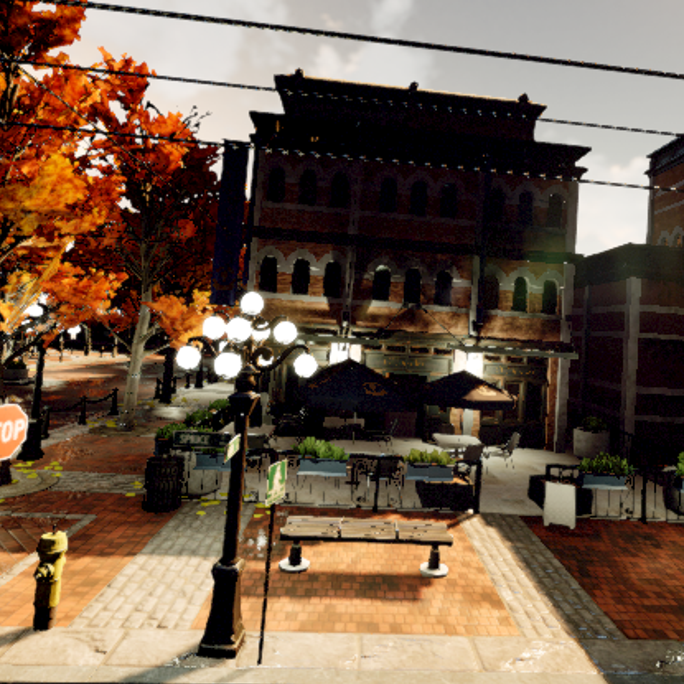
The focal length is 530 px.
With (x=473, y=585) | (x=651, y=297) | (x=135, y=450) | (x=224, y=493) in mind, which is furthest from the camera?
(x=651, y=297)

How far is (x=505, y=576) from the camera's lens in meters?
7.67

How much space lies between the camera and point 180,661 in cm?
569

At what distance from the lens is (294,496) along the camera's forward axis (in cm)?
1093

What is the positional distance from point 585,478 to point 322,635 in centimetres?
618

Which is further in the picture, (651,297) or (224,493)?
(651,297)

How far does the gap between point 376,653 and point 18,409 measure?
442 centimetres

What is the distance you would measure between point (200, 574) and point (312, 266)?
10454 mm

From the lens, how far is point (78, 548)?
8368 millimetres

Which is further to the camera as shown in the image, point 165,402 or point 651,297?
point 165,402

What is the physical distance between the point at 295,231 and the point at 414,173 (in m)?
4.17

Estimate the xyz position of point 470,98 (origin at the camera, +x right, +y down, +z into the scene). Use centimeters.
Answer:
(575, -1089, 2219)

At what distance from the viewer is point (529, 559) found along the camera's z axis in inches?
325

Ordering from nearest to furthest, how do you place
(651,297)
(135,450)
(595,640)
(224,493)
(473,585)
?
(595,640)
(473,585)
(224,493)
(135,450)
(651,297)

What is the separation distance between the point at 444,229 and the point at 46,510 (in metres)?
12.2

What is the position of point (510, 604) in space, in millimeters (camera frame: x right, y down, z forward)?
(2208, 3366, 6885)

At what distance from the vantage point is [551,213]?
16.3 m

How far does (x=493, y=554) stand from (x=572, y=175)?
41.3ft

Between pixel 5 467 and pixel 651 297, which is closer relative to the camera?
pixel 5 467

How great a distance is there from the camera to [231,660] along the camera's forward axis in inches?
225

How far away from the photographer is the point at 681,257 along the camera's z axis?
15.1 metres

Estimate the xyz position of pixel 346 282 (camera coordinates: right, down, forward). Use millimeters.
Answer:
(222, -1884, 16262)

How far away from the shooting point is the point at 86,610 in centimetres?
662
